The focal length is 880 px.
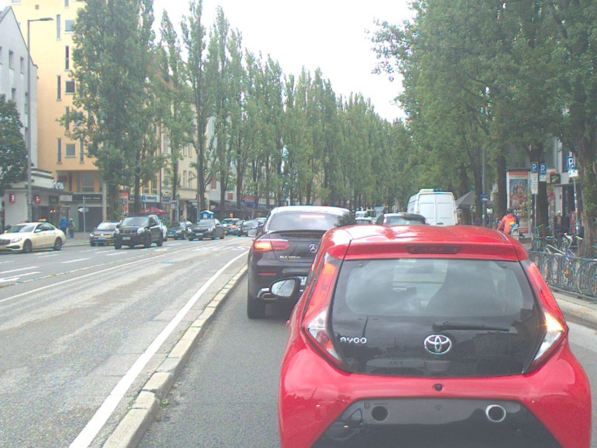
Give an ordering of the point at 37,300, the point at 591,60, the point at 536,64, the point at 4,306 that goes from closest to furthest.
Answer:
the point at 4,306 → the point at 37,300 → the point at 591,60 → the point at 536,64

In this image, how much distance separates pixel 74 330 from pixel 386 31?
22884 millimetres

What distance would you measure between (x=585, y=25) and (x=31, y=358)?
2327 cm

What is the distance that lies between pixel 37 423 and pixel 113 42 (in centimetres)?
7028

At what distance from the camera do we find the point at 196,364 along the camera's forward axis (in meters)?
9.08

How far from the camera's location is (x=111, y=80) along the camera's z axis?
241ft

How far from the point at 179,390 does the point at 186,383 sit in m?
0.27

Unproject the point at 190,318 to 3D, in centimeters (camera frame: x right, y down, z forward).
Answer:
(-148, 124, 1222)

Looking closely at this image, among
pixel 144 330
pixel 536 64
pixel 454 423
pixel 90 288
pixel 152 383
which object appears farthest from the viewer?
pixel 536 64

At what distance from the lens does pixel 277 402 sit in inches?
287

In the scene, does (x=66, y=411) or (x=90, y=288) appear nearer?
(x=66, y=411)

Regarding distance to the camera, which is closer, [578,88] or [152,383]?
[152,383]

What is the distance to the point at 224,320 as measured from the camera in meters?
12.8

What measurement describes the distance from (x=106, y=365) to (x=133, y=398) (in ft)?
5.12

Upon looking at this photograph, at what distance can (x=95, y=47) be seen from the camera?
251ft

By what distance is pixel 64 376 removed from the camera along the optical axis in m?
7.96

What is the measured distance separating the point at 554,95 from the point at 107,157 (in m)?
52.2

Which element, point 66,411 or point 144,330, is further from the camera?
point 144,330

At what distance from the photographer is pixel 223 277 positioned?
1983cm

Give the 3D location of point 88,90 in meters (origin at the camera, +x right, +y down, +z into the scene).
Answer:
(-18.23, -11.02, 77.24)

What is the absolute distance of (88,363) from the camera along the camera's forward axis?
875 cm

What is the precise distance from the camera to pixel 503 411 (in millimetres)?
4267

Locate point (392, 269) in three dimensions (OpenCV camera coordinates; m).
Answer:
(0.58, 0.27, 5.46)
